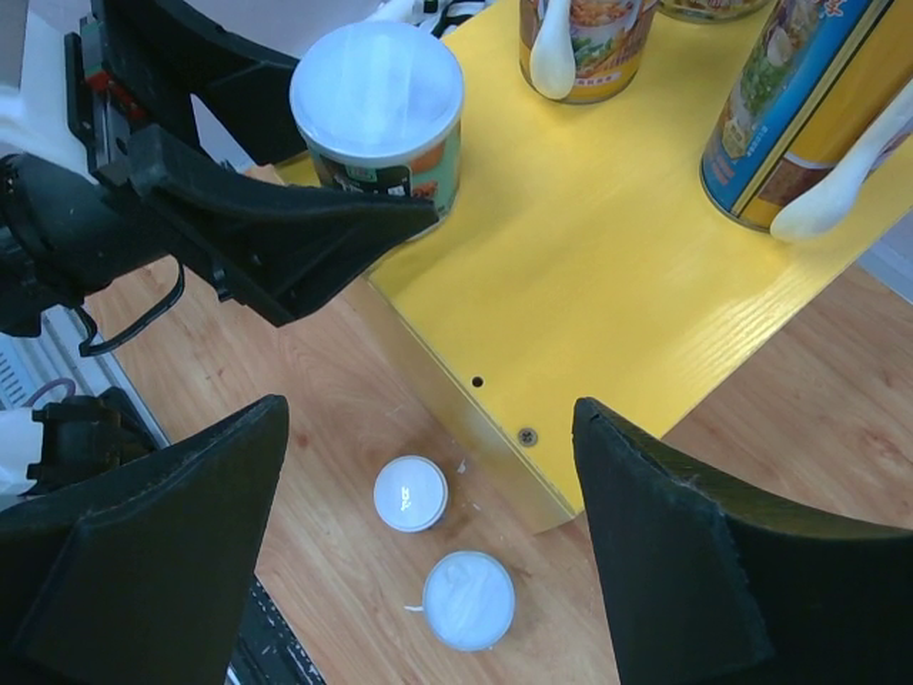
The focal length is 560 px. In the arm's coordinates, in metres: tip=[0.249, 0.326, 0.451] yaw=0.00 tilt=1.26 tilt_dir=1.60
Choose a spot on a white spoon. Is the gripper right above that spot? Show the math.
White spoon: pixel (552, 70)
Where the gripper would land: (481, 527)
Error right in the picture ≈ 0.050 m
Error up in the picture ≈ 0.183 m
Picture right, in the arm's axes = (cos(yaw), sin(yaw)) = (cos(0.00), sin(0.00)) = (1.000, 0.000)
Picture up, in the arm's axes = (-sin(yaw), cos(yaw)) = (0.000, 1.000)
Move = error right · picture right + error up · picture up = 0.050 · (1.000, 0.000) + 0.183 · (0.000, 1.000) = (0.050, 0.183) m
Goal = tip + move = (0.249, 0.326) + (0.050, 0.183) = (0.299, 0.509) m
Length of the move = √(0.050² + 0.183²) = 0.190 m
Lined up (within 0.02 m)? 0.190 ≥ 0.02, so no
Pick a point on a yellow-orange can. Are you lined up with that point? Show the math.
Yellow-orange can: pixel (829, 63)
Where the gripper would land: (481, 527)
Error right in the picture ≈ 0.130 m
Error up in the picture ≈ 0.113 m
Picture right, in the arm's axes = (cos(yaw), sin(yaw)) = (cos(0.00), sin(0.00)) = (1.000, 0.000)
Picture up, in the arm's axes = (-sin(yaw), cos(yaw)) = (0.000, 1.000)
Move = error right · picture right + error up · picture up = 0.130 · (1.000, 0.000) + 0.113 · (0.000, 1.000) = (0.130, 0.113) m
Goal = tip + move = (0.249, 0.326) + (0.130, 0.113) = (0.379, 0.439) m
Length of the move = √(0.130² + 0.113²) = 0.172 m
Lined up (within 0.02 m)? 0.172 ≥ 0.02, so no
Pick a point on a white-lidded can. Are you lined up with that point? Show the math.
White-lidded can: pixel (378, 92)
Where the gripper would land: (481, 527)
Error right in the picture ≈ -0.023 m
Error up in the picture ≈ 0.131 m
Picture right, in the arm's axes = (cos(yaw), sin(yaw)) = (cos(0.00), sin(0.00)) = (1.000, 0.000)
Picture up, in the arm's axes = (-sin(yaw), cos(yaw)) = (0.000, 1.000)
Move = error right · picture right + error up · picture up = -0.023 · (1.000, 0.000) + 0.131 · (0.000, 1.000) = (-0.023, 0.131) m
Goal = tip + move = (0.249, 0.326) + (-0.023, 0.131) = (0.226, 0.457) m
Length of the move = √((-0.023)² + 0.131²) = 0.133 m
Lined up (within 0.02 m)? 0.133 ≥ 0.02, so no
